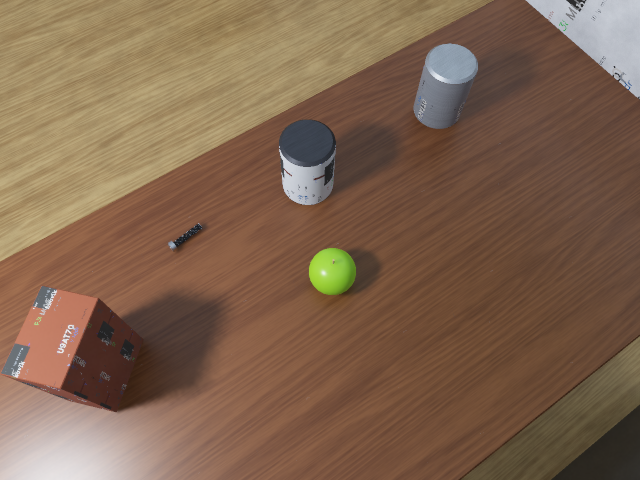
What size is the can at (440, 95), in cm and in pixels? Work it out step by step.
Physical size ≈ 12.4 cm
Opposite edges: (430, 127), (458, 45)
Size in pixels = √((458 − 430)² + (127 − 45)²) = 87 px
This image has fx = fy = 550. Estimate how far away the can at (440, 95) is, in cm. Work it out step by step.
Depth = focal length × physical size ÷ size in pixels = 550 × 12.4 ÷ 87 = 78.4 cm
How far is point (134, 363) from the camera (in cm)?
69.2
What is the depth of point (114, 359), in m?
0.628
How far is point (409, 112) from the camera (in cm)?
86.5
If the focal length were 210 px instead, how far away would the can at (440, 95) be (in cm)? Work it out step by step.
Depth = focal length × physical size ÷ size in pixels = 210 × 12.4 ÷ 87 = 29.9 cm
